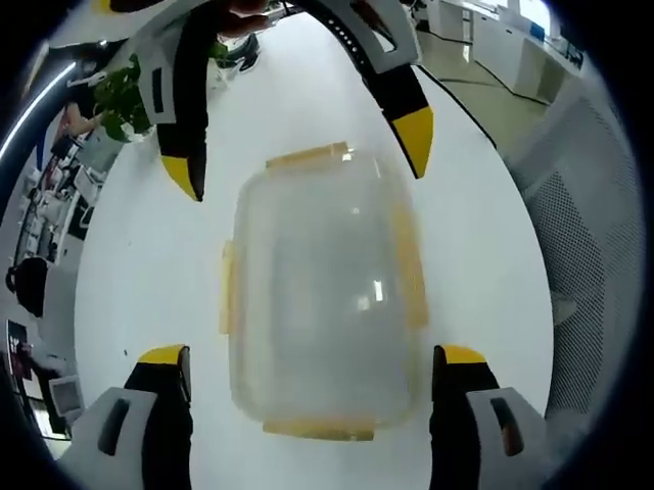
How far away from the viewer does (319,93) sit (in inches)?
11.33

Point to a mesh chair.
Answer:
(588,214)

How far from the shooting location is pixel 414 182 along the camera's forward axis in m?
0.197

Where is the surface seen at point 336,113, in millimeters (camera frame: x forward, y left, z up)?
(258, -20, 186)

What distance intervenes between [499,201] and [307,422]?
0.936 ft

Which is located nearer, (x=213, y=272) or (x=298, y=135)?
(x=213, y=272)

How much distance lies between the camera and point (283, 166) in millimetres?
246

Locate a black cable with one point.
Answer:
[284, 12]

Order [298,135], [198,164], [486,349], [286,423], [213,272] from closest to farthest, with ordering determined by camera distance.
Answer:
[198,164], [486,349], [286,423], [213,272], [298,135]

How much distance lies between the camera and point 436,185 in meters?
0.190

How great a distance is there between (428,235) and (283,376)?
0.181 m

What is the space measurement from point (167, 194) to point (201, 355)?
0.284 meters

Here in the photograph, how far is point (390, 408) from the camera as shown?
0.448 ft

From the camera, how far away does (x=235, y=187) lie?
0.842 ft

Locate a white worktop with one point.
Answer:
(480, 245)

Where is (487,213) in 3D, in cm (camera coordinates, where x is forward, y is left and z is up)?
(16.6, -16.4, 3.4)

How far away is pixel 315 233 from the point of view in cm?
20.6

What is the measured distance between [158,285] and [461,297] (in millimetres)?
364

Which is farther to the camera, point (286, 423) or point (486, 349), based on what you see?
point (286, 423)

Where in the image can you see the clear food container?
(322, 296)

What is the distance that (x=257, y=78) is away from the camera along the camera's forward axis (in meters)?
0.381
